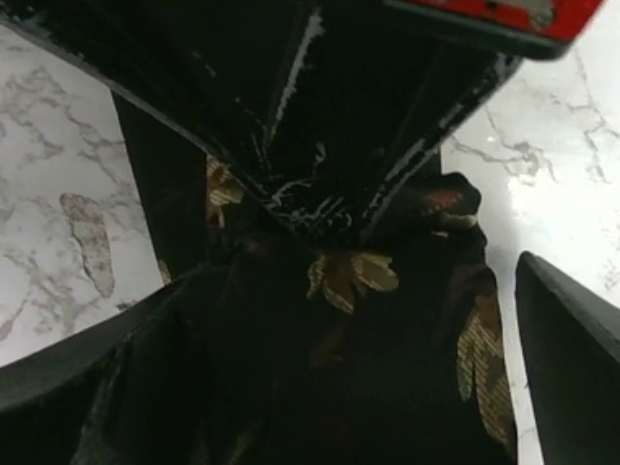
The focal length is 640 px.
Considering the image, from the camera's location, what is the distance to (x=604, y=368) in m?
0.09

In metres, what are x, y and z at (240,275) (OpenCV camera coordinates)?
(-0.013, 0.008, 0.120)

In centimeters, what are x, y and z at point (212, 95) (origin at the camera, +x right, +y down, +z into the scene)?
(-1.5, -2.2, 10.3)

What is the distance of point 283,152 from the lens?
11.2cm

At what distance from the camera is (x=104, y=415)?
8.8 centimetres

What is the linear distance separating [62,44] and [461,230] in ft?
0.27

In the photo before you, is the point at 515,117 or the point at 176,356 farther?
the point at 515,117

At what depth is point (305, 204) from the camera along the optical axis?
124 mm

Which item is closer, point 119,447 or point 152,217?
point 119,447

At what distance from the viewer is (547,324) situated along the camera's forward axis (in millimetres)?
120

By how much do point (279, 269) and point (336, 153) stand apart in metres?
0.02

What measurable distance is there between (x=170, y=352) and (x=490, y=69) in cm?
7.3

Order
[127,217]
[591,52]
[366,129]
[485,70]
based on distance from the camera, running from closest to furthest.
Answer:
[485,70]
[366,129]
[591,52]
[127,217]

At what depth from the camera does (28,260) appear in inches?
6.38

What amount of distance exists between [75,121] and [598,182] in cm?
12.2

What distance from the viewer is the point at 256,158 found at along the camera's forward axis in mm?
114

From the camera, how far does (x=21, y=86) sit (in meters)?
0.15

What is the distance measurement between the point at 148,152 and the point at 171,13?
6.1cm

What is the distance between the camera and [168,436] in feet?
0.38

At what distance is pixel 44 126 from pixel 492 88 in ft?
0.36

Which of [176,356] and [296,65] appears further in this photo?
[176,356]

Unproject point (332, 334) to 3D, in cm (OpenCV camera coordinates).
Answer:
(0.4, 1.8, 11.5)

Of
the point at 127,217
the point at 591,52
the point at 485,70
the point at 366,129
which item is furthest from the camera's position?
the point at 127,217
